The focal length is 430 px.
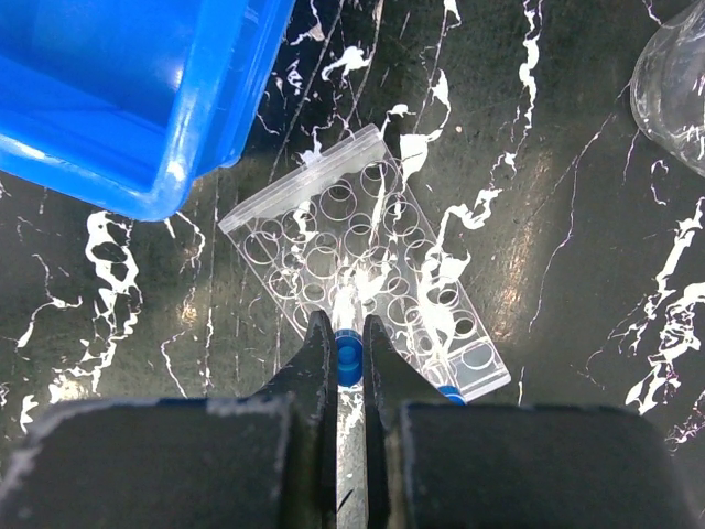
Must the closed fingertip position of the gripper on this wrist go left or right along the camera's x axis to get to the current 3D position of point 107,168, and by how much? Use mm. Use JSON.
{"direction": "left", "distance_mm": 69}

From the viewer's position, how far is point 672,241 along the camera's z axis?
216 mm

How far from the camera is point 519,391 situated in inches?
9.79

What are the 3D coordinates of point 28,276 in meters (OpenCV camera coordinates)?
(-0.171, 0.004, 0.221)

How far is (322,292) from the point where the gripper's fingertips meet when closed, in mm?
76

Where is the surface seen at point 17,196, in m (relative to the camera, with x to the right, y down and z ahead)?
(-0.165, -0.035, 0.207)

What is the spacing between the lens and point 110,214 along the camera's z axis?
21.0 centimetres

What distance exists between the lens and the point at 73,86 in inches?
7.36

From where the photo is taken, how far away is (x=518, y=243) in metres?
0.216

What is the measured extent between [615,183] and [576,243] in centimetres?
3.3

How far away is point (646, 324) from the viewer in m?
0.233

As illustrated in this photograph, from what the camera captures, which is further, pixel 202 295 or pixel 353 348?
pixel 202 295

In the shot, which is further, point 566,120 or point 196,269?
point 196,269

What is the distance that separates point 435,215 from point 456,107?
0.050 metres

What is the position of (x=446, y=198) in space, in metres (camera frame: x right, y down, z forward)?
(0.043, -0.034, 0.208)

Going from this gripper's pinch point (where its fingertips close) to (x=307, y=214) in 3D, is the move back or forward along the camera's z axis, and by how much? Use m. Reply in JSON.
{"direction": "forward", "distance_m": 0.059}

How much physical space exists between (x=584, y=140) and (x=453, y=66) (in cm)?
7.1

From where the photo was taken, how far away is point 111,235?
214 millimetres

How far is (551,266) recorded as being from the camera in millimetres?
221

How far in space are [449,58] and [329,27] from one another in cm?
5.3

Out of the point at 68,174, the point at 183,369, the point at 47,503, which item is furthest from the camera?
the point at 183,369

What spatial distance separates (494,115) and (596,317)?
0.404 feet

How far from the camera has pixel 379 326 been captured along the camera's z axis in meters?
0.131

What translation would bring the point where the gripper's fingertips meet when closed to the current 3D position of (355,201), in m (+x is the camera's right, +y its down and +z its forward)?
(0.001, -0.052, 0.057)

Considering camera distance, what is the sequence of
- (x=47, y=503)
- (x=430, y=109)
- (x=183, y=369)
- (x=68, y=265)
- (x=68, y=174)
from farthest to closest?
(x=183, y=369) > (x=68, y=265) > (x=430, y=109) > (x=68, y=174) > (x=47, y=503)

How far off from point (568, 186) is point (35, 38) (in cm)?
24.6

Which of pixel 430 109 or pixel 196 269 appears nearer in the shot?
pixel 430 109
